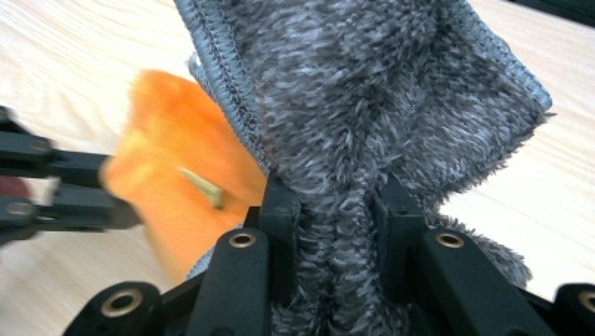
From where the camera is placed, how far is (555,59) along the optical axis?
309mm

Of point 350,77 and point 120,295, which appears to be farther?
point 350,77

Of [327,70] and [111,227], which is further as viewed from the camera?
[111,227]

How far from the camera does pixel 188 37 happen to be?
328 millimetres

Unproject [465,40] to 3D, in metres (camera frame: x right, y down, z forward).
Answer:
(0.050, -0.038, 0.094)

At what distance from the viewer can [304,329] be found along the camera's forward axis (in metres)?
0.08

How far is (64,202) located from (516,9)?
44.0 centimetres

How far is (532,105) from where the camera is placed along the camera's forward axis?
92 millimetres

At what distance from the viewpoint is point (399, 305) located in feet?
0.26

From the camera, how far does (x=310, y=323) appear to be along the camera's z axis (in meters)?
0.08

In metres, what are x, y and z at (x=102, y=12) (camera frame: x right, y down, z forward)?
(-0.212, -0.170, 0.349)

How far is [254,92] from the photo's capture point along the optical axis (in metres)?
0.09

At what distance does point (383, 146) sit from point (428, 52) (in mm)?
32

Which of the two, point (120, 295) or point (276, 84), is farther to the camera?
point (276, 84)

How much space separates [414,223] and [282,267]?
0.03m

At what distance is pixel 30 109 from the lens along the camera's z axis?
0.29 meters

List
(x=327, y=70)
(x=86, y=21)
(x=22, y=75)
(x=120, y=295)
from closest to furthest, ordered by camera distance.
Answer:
(x=120, y=295)
(x=327, y=70)
(x=22, y=75)
(x=86, y=21)

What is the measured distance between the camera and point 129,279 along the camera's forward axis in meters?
0.22

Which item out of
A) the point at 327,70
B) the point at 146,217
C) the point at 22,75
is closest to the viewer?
the point at 327,70

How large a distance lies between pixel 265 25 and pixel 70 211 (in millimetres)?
112

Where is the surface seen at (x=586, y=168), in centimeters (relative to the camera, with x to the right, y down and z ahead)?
(23.1, 0.1, 25.2)

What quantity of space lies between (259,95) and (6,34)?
403mm
